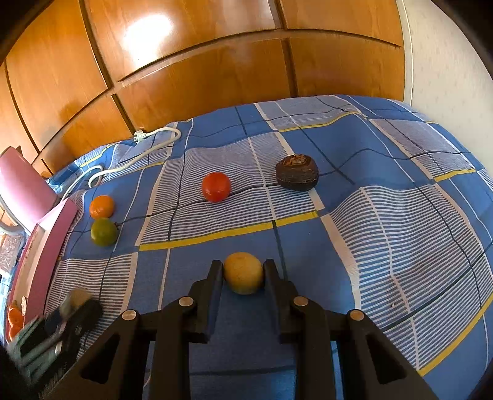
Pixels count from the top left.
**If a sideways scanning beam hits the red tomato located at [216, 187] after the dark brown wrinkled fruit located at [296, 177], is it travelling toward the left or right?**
left

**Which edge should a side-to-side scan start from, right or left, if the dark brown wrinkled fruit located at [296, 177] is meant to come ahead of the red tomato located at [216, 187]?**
right

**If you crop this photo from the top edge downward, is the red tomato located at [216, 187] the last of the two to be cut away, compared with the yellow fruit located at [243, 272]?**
no

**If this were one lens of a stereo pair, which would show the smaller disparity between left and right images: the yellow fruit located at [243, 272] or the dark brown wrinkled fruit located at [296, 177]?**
the dark brown wrinkled fruit

